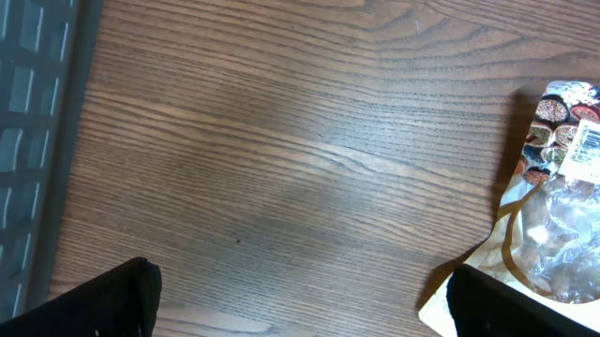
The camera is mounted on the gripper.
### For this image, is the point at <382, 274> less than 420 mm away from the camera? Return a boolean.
True

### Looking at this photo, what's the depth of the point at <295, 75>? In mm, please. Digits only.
248

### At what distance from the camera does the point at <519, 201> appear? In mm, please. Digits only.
234

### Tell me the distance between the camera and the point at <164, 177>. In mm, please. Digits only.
254

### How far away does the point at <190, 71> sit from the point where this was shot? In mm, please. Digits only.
248

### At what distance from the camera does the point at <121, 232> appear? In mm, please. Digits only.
257

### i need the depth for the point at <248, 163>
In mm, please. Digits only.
253

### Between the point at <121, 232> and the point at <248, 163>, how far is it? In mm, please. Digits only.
124

